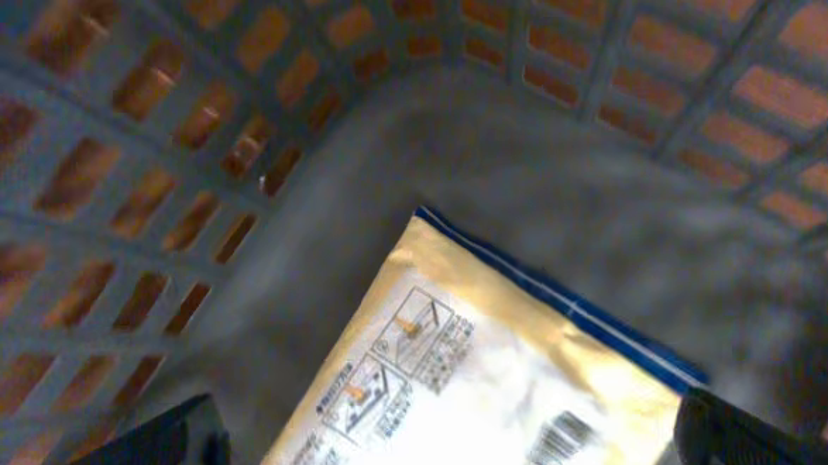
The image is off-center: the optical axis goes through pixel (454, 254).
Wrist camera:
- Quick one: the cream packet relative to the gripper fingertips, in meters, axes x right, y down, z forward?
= (0.012, 0.017, 0.090)
